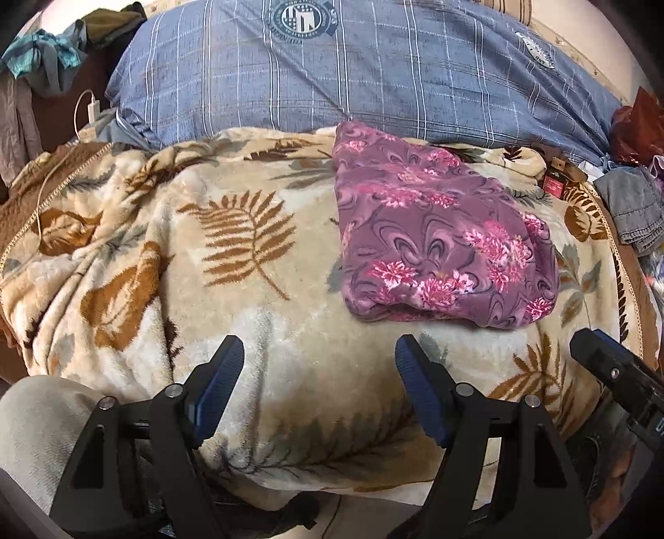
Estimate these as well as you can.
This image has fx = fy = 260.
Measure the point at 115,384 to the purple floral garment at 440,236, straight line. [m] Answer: About 0.280 m
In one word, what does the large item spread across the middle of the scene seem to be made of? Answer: Fabric
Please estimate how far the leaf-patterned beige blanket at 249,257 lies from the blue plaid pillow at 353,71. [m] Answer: About 0.425 m
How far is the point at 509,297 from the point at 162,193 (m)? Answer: About 0.467 m
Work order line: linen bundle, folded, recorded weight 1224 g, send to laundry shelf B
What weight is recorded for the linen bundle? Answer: 1224 g
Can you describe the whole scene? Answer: A beige blanket with a brown and grey leaf print is spread out, with a folded purple floral cloth lying on it. Behind it is a large blue plaid fabric item, and other clothes and odds and ends are piled at the sides. Black gripper jaws reach in from the bottom, and another dark gripper-like part shows at the right edge.
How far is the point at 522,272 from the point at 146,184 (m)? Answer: About 0.499 m
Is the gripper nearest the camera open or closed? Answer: The gripper is open, with a wide gap between its two jaws.
